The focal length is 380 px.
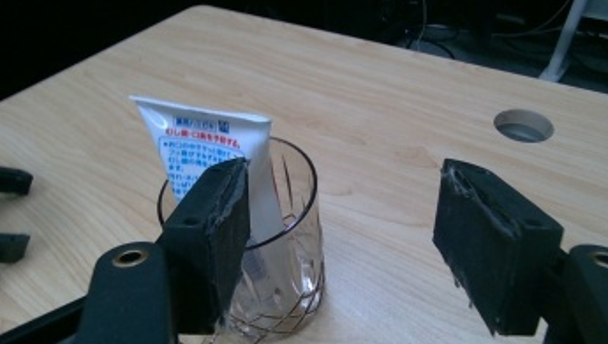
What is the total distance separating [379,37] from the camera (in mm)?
1736

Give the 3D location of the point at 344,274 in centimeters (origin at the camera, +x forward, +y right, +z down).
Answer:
(25.7, 2.8, 6.9)

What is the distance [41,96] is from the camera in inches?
19.00

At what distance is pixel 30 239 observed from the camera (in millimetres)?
313

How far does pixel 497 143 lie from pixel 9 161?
18.55 inches

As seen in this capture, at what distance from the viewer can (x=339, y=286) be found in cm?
25.1

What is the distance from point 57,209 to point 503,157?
38.4 cm

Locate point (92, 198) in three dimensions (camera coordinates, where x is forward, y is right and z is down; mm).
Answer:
(339, -185, 23)

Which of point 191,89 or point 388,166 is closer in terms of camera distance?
point 388,166

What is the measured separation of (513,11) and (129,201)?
6.790ft

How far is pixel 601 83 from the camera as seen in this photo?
1.459 m

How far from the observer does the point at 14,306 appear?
0.269 m

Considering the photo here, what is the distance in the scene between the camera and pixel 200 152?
15.5cm

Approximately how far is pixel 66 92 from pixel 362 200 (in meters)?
0.406

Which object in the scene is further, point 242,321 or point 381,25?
point 381,25

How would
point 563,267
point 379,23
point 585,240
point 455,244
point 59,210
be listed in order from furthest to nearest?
point 379,23
point 59,210
point 585,240
point 455,244
point 563,267

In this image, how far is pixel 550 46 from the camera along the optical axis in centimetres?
166.3

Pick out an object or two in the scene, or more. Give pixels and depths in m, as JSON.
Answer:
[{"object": "tumbler", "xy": [288, 258], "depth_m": 0.175}, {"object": "tube", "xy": [205, 136], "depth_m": 0.152}]
